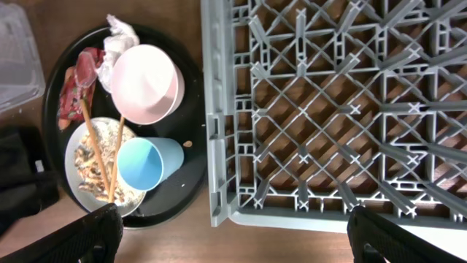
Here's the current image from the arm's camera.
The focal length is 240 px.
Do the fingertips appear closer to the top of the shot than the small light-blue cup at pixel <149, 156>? No.
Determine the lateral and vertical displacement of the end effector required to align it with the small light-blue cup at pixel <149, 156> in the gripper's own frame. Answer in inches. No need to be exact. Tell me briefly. Move 5 in left and 5 in down.
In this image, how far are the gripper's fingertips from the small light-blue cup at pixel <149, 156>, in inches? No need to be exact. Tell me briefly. I'd put it at 12 in.
